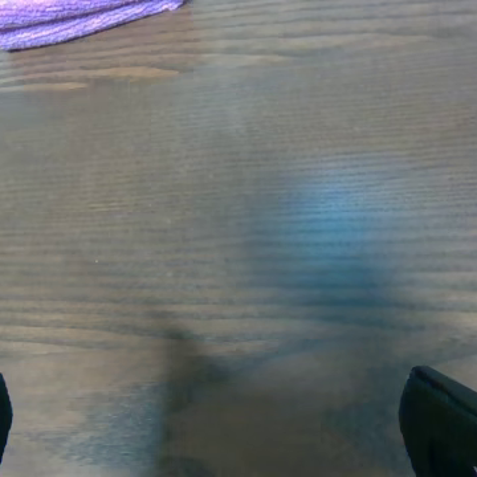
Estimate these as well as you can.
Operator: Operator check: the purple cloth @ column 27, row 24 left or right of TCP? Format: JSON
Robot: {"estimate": "left"}
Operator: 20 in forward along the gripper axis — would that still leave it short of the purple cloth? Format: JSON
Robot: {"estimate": false}
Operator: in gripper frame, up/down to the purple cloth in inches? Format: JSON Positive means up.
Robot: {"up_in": 3}
